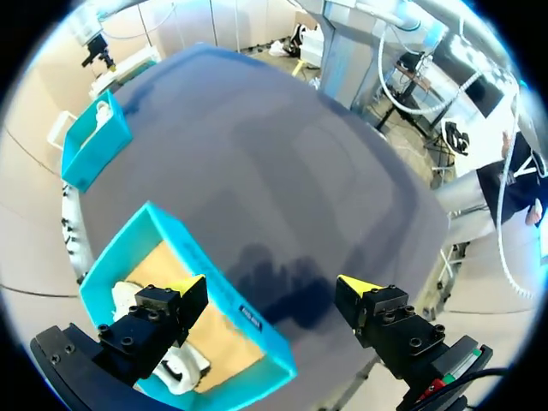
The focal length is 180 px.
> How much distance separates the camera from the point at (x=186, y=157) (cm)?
44.7 cm.
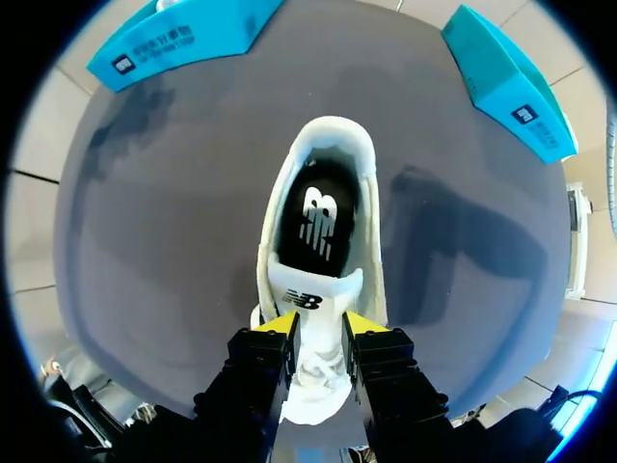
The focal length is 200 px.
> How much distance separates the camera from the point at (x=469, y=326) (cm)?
22.9 cm.
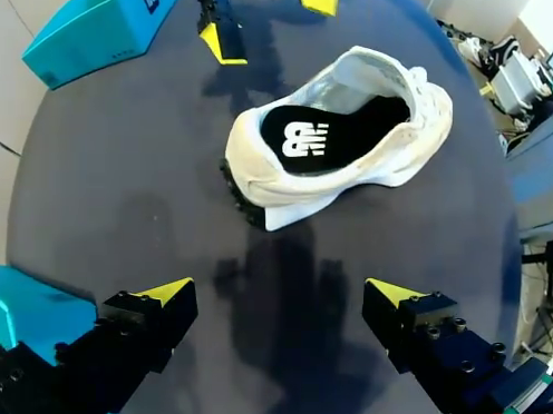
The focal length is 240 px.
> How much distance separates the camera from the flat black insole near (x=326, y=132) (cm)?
20.0 cm.
